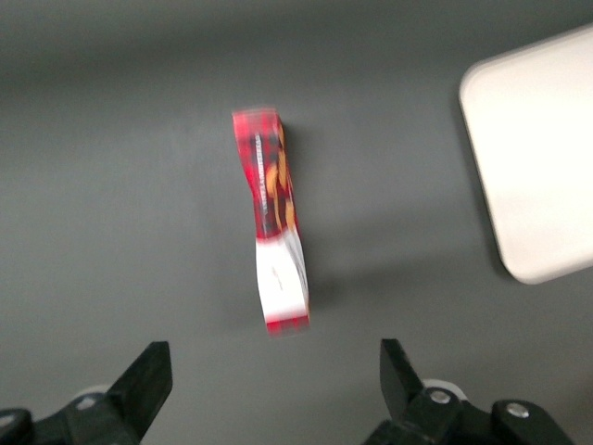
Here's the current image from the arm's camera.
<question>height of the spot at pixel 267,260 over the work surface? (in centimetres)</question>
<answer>Its height is 10.2 cm.</answer>
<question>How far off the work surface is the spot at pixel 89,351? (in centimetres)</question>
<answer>Its height is 0.0 cm.</answer>
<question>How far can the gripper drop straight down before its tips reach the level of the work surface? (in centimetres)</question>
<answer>The drop is 27.7 cm.</answer>
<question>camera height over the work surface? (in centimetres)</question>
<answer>It's 43.3 cm up.</answer>
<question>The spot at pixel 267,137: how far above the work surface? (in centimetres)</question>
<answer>It's 9.8 cm up.</answer>
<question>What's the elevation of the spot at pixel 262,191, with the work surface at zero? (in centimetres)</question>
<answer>It's 10.3 cm up.</answer>
